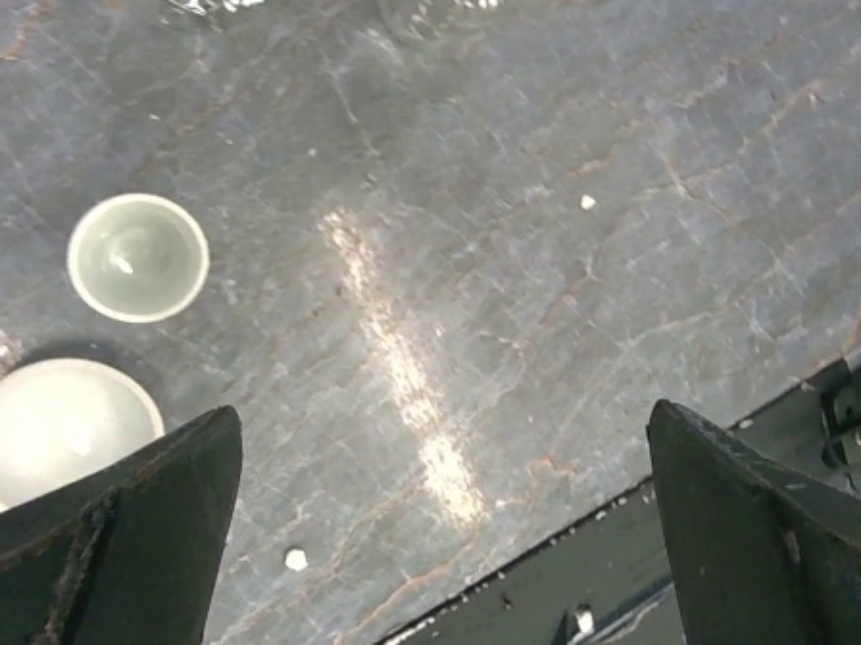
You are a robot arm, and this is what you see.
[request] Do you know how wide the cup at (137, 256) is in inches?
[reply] I'd estimate 1.8 in.
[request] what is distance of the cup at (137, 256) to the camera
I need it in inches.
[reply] I'd estimate 11.5 in.
